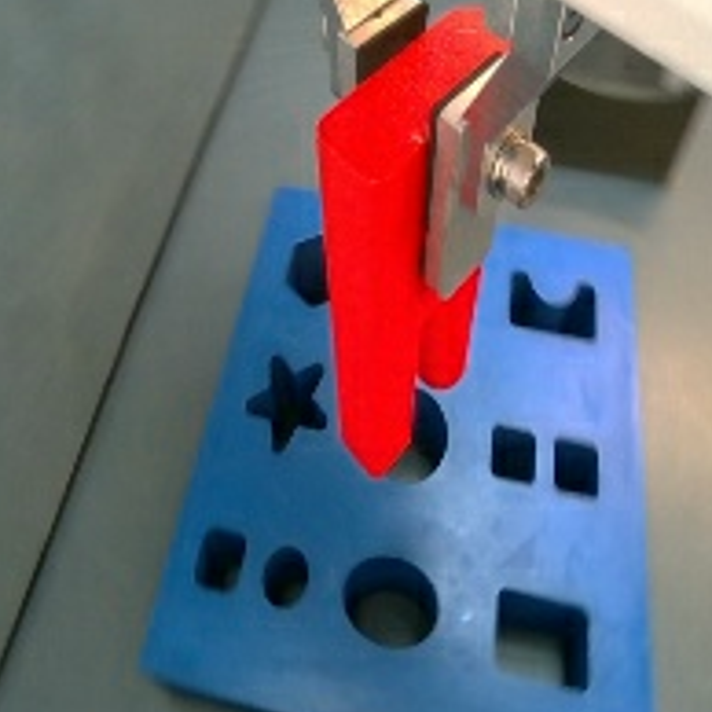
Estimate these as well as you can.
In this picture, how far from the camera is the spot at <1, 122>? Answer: 358 mm
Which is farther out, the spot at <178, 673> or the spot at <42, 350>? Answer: the spot at <42, 350>
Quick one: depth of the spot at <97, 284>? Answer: 387 mm
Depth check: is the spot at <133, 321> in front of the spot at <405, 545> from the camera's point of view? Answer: no
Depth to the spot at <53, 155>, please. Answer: 378 mm
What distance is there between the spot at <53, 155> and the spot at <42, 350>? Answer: 98 mm
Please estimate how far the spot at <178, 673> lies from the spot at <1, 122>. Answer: 272 mm
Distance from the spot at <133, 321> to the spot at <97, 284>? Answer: 32 mm
